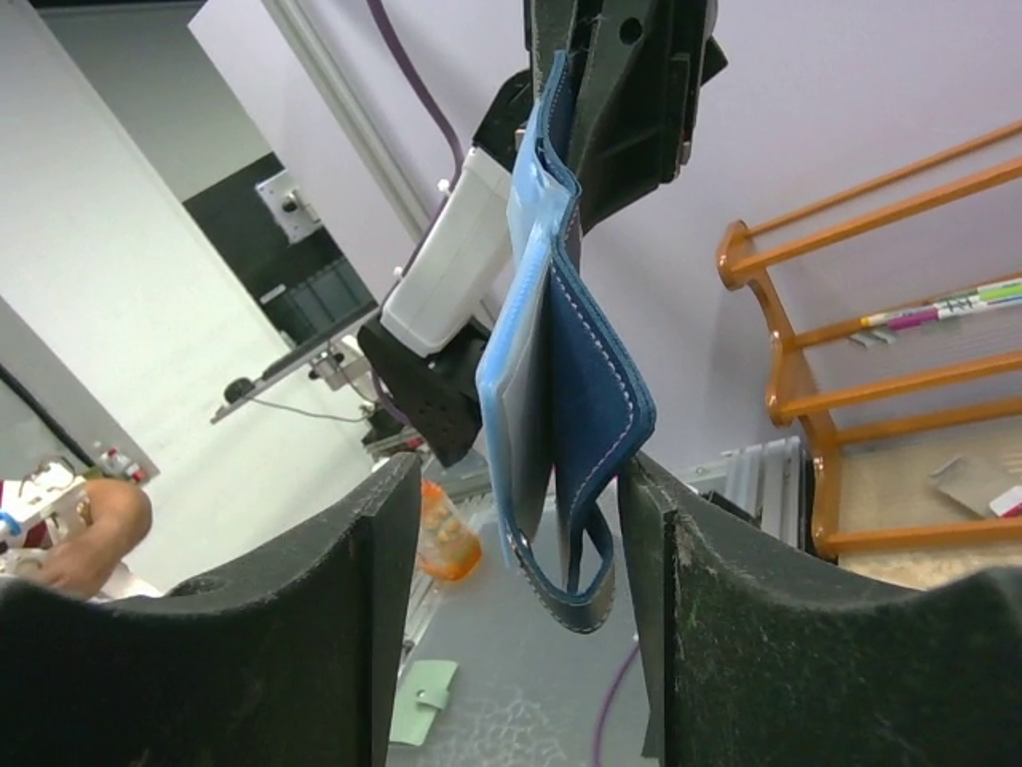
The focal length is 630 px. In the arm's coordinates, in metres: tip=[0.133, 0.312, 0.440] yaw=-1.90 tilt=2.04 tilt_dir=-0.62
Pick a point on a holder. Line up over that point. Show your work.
Holder: pixel (583, 384)
Spot straight below the gripper: (527, 474)
Offset right in the picture ≈ 0.024 m
Offset up in the picture ≈ -0.008 m, ignoring height (the point only appears above the landing spot because of the viewpoint)
Picture right, in the arm's axes = (cos(yaw), sin(yaw)) = (cos(-1.90), sin(-1.90)) = (-0.323, -0.946)
Picture up, in the arm's axes = (-sin(yaw), cos(yaw)) = (0.946, -0.323)
Move = offset right × picture right + offset up × picture up = 0.024 × (-0.323, -0.946) + (-0.008) × (0.946, -0.323) = (-0.015, -0.020) m
New position = tip + move = (0.133, 0.312) + (-0.015, -0.020) = (0.118, 0.292) m
Distance to move = √((-0.015)² + (-0.020)²) = 0.025 m
Lined up before the move (within 0.02 m)? 0.025 ≥ 0.02, so no
